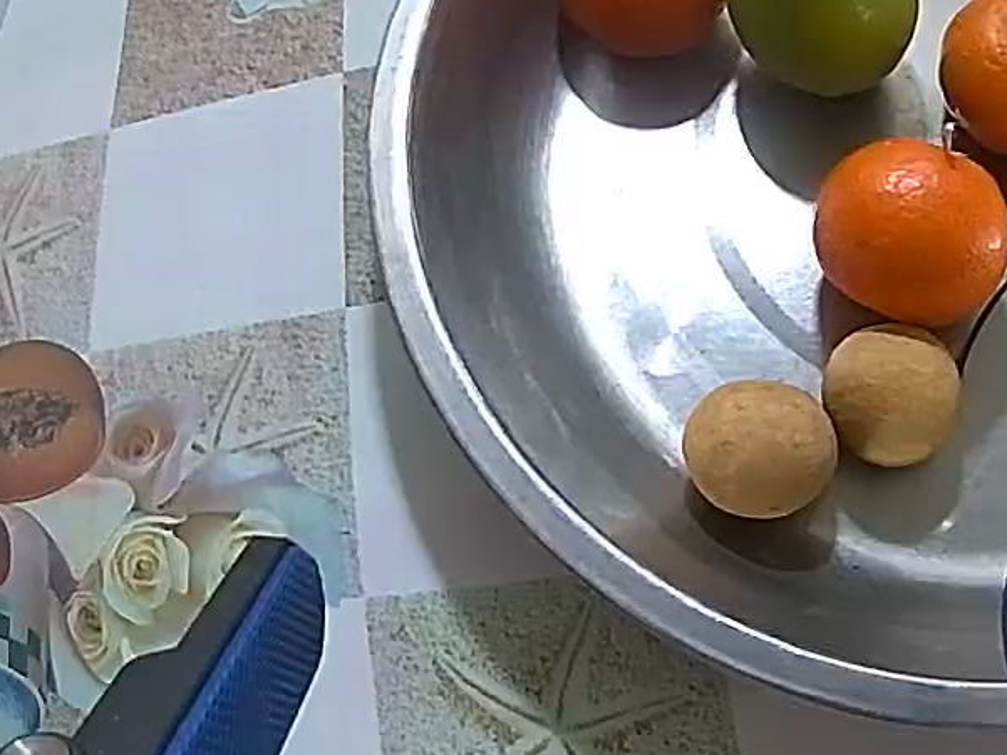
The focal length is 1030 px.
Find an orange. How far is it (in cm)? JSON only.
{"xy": [915, 235], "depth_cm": 17.1}
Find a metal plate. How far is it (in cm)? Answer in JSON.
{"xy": [590, 226], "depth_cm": 20.9}
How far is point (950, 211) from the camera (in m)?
0.170
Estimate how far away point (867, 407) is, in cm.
17.2
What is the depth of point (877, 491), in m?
0.184
